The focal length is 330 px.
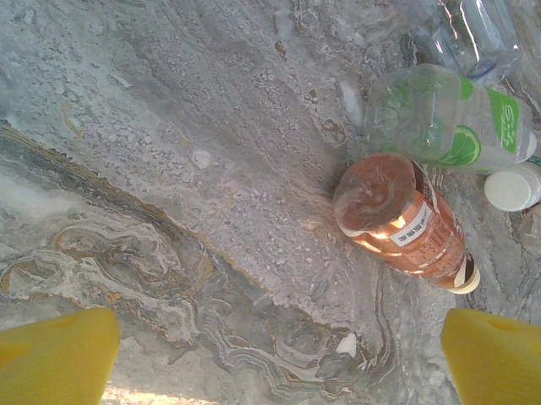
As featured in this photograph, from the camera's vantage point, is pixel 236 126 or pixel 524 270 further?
pixel 524 270

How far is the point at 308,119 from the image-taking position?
213mm

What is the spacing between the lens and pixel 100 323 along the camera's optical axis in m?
0.086

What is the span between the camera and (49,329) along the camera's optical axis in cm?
7.6

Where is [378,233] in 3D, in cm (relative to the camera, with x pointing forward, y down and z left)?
(18.1, 1.7, -5.7)

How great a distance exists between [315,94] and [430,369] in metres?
0.275

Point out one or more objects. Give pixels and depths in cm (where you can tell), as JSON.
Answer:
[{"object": "red-brown bottle", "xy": [401, 223], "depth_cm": 17.6}, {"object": "clear bottle", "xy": [473, 35]}, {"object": "green-labelled bottle", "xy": [448, 118], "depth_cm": 19.2}, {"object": "white cap", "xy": [511, 188], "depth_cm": 28.3}]

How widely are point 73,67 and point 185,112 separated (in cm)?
5.3

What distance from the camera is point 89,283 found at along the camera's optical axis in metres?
0.161

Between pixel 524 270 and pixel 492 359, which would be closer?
pixel 492 359

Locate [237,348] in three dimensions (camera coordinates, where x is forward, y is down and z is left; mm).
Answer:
(206, 90, 23)

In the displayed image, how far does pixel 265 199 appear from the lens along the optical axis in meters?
0.204

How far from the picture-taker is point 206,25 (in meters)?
0.175

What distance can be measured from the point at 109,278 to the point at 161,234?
0.108 ft

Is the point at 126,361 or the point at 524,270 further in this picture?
the point at 524,270

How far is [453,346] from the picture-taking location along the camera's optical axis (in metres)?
0.088

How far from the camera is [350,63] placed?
0.225 metres

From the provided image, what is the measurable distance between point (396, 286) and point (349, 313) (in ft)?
0.171
